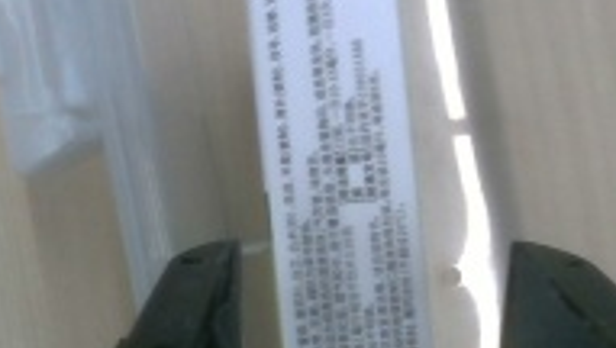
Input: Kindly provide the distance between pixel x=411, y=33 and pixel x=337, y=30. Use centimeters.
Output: 10.6 centimeters
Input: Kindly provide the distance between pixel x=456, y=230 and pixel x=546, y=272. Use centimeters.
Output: 13.6 centimeters
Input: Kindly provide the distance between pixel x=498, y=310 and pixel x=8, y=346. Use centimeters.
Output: 15.8 centimeters
